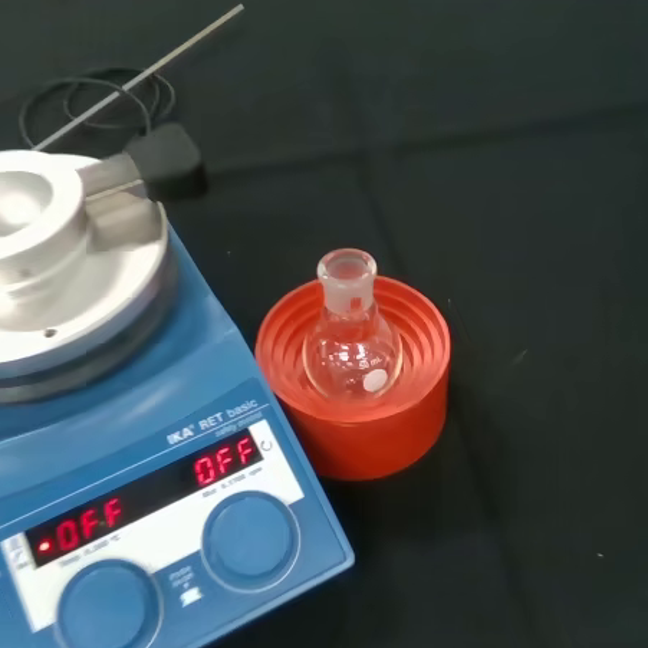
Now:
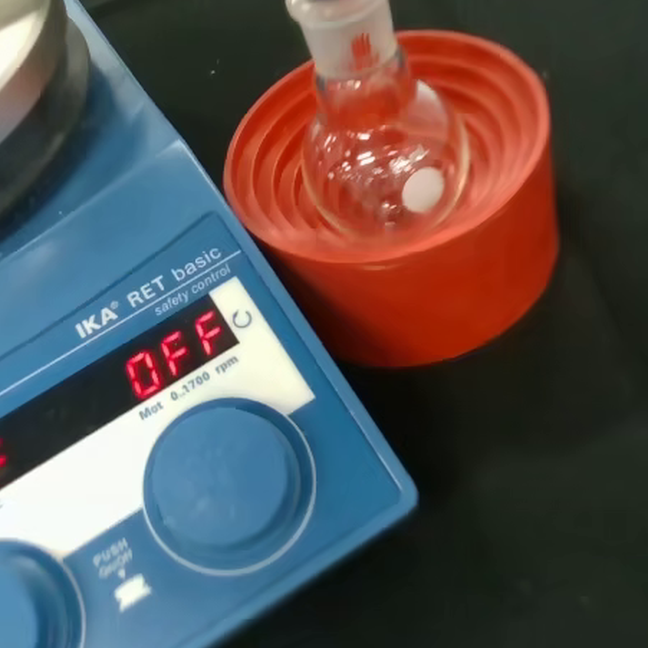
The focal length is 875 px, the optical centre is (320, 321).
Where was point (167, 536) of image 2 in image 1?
[213, 567]
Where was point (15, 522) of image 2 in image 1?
[126, 549]
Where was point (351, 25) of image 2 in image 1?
[352, 290]
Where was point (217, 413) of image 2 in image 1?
[248, 499]
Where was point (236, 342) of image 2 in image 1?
[262, 459]
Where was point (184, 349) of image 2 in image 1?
[230, 459]
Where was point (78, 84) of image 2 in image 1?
[172, 281]
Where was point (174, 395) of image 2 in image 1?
[223, 486]
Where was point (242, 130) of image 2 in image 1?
[267, 320]
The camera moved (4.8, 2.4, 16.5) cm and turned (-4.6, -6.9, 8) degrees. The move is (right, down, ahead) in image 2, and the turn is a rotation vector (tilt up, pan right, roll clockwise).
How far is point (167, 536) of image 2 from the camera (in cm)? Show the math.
Same point in image 1: (213, 567)
Lens distortion: small
Without the rotation = (213, 567) rotated by (4.6, 6.9, -8) degrees = (349, 497)
Shift in x = 349 - 167 = 182 px
Pixels from centre = 349 - 320 = 29 px
Depth = (focal length × move right - pixels from centre × move ahead) / shift = (875 × 4.8 - 29 × 16.5) / 182 = (4200 - 478.5) / 182 = 3721.5 / 182 = 20.4 cm
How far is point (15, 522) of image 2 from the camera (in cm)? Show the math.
Same point in image 1: (126, 549)
Lens distortion: small
Without the rotation = (126, 549) rotated by (4.6, 6.9, -8) degrees = (264, 489)
Shift in x = 264 - 15 = 249 px
Pixels from centre = 264 - 320 = -56 px
Depth = (focal length × move right - pixels from centre × move ahead) / shift = (875 × 4.8 - (-56) × 16.5) / 249 = (4200 - (-924)) / 249 = 5124 / 249 = 20.6 cm
